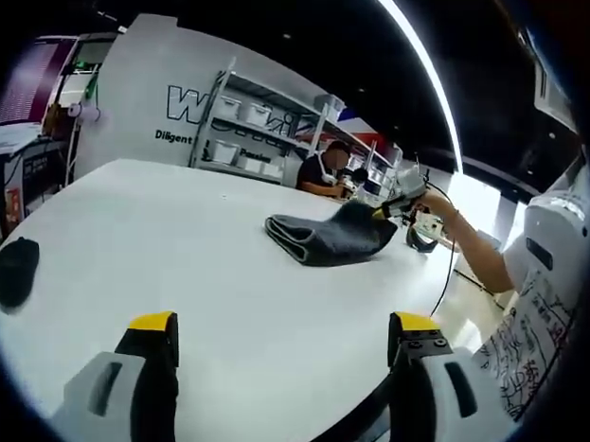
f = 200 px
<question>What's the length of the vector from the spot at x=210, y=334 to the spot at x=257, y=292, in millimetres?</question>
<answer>Roughly 87 mm</answer>
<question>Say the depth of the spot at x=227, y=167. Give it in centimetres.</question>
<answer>Roughly 216.4 cm</answer>
